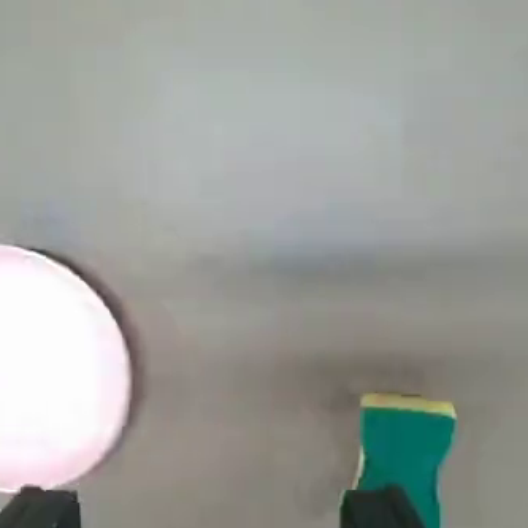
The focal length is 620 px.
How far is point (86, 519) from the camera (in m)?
0.509
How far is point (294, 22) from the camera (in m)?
0.425
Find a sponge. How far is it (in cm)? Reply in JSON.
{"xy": [403, 451], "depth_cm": 44.7}
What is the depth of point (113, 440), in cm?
47.3
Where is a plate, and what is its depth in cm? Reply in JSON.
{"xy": [3, 367], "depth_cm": 49.0}
